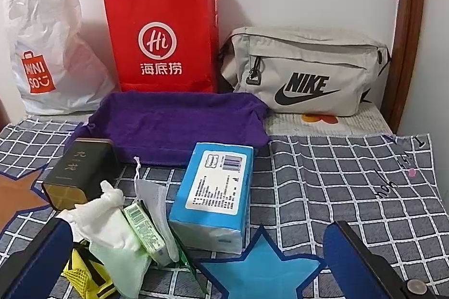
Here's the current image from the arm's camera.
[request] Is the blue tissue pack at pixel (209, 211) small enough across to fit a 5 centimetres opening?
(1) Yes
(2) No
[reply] (2)
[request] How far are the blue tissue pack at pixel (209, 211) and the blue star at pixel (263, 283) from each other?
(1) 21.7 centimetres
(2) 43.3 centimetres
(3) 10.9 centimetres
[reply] (3)
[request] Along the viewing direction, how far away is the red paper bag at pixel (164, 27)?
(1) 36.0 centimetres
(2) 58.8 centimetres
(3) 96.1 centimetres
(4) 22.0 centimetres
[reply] (2)
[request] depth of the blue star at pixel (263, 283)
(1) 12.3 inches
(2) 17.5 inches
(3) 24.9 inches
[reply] (1)
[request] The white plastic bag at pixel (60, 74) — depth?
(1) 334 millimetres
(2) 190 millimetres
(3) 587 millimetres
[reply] (3)
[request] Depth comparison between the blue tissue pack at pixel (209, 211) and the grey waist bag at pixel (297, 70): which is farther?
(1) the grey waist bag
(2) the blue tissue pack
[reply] (1)
